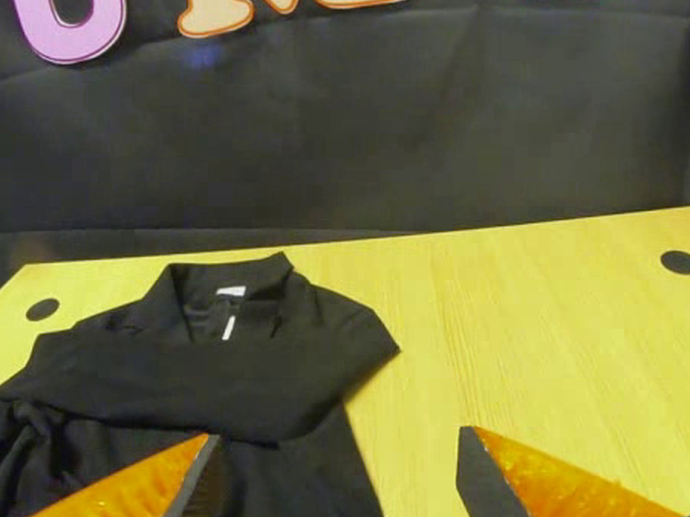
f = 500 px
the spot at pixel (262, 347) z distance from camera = 44.6 centimetres.
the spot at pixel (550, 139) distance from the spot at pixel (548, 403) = 45.5 centimetres.
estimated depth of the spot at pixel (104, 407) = 38.9 centimetres.
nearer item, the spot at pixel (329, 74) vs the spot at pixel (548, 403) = The spot at pixel (548, 403).
